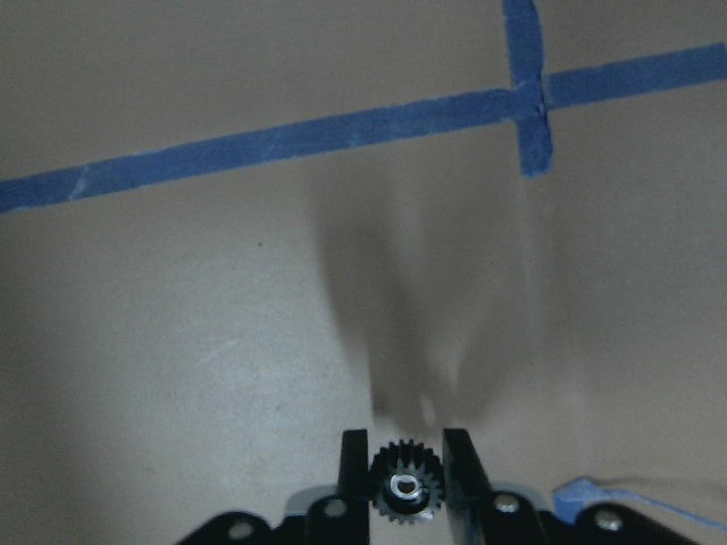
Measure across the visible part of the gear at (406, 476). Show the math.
True span ≈ 2.0 cm
Endpoints: (404, 442), (410, 522)
Span in pixels = √((410 - 404)² + (522 - 442)²) = 80 px
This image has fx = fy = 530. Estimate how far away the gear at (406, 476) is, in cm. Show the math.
Depth = focal length × true span / span in pixels = 530 × 2.0 / 80 = 13.2 cm
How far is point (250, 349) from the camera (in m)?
0.174
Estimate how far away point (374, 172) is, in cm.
16.0
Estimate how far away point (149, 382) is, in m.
0.178
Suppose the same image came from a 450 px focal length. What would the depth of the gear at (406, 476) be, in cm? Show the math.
Depth = focal length × true span / span in pixels = 450 × 2.0 / 80 = 11.2 cm
